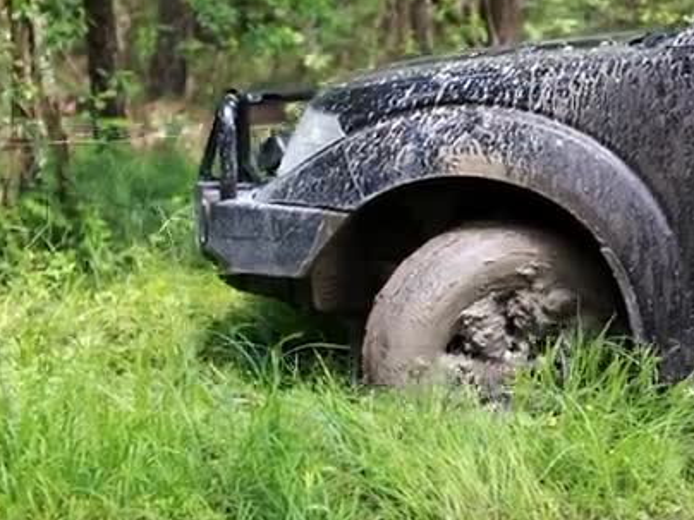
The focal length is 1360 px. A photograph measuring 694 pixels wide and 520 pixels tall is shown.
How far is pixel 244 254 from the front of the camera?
4.52 meters

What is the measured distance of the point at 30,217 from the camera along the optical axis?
249 inches

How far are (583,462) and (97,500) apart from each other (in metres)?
1.32

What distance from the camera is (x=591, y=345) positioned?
4170mm

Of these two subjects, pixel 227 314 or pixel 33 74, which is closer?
pixel 227 314

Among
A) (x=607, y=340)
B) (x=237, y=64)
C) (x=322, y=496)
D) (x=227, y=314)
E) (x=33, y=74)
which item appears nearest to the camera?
(x=322, y=496)

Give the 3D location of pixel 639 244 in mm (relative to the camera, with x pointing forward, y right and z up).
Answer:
(4087, 887, 47)

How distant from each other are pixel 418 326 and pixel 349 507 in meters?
0.87

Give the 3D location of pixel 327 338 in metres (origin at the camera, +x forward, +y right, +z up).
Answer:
(5.17, -0.08, -0.30)

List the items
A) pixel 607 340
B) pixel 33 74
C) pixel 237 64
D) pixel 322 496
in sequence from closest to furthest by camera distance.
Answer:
1. pixel 322 496
2. pixel 607 340
3. pixel 33 74
4. pixel 237 64

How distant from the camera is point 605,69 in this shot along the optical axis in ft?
13.8

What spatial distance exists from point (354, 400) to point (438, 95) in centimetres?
103

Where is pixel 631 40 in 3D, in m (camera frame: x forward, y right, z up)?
(4.56, 0.96, 0.74)

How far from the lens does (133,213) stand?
6616 mm

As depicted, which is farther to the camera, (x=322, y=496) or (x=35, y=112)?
(x=35, y=112)

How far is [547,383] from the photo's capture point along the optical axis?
4.10m

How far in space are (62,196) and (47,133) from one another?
1.05 feet

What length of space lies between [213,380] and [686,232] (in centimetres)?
160

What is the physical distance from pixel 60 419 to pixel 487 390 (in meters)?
1.31

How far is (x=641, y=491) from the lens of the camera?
3.65 meters

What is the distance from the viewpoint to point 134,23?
41.5ft

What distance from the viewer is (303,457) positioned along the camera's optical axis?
12.1 ft

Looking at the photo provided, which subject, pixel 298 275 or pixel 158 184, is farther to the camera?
pixel 158 184
